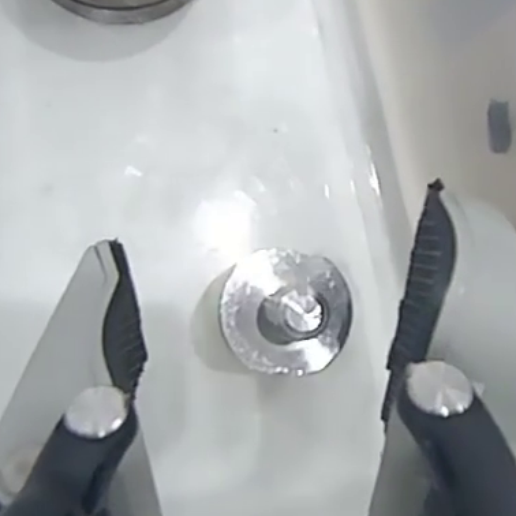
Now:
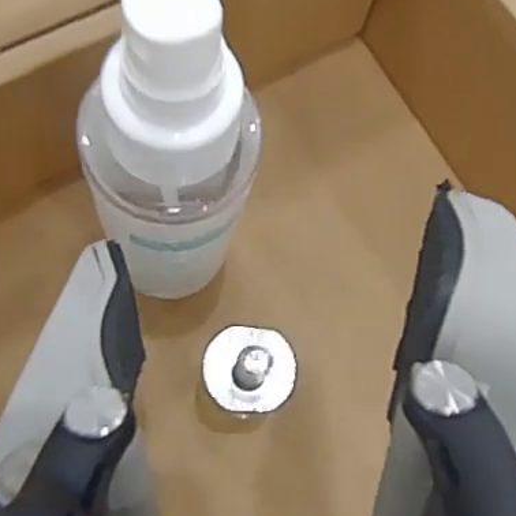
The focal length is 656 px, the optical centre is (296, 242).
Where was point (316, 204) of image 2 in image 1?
out of view
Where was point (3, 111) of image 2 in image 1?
out of view
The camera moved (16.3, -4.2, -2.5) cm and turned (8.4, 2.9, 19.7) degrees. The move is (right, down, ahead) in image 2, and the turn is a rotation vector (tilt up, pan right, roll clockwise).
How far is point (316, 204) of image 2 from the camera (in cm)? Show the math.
Match in image 1: out of view, so can't triangulate
Depth by eye ≈ 23.8 cm
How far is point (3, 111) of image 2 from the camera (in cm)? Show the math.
Match in image 1: out of view, so can't triangulate
Depth by eye ≈ 17.6 cm
